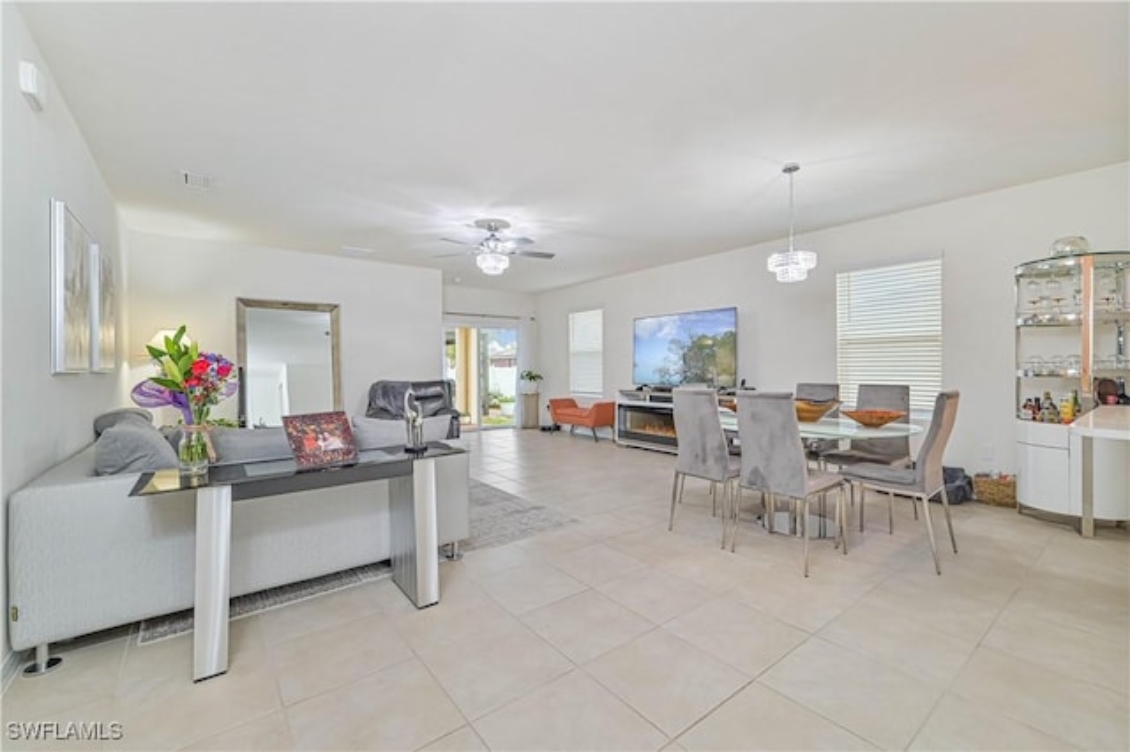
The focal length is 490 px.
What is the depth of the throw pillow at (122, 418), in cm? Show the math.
Endpoints: (93, 428), (151, 413)
Real size ≈ 38.6 cm
Size in pixels = √((151 - 93)² + (428 - 413)²) = 60 px
Depth = focal length · real size / size in pixels = 490 · 38.6 / 60 = 315.2 cm
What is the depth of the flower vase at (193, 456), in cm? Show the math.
Endpoints: (192, 424), (195, 487)
Real size ≈ 26.2 cm
Size in pixels = √((195 - 192)² + (487 - 424)²) = 63 px
Depth = focal length · real size / size in pixels = 490 · 26.2 / 63 = 203.8 cm
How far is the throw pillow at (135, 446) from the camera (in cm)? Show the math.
Endpoints: (93, 462), (176, 454)
Real size ≈ 36.4 cm
Size in pixels = √((176 - 93)² + (462 - 454)²) = 83 px
Depth = focal length · real size / size in pixels = 490 · 36.4 / 83 = 214.9 cm
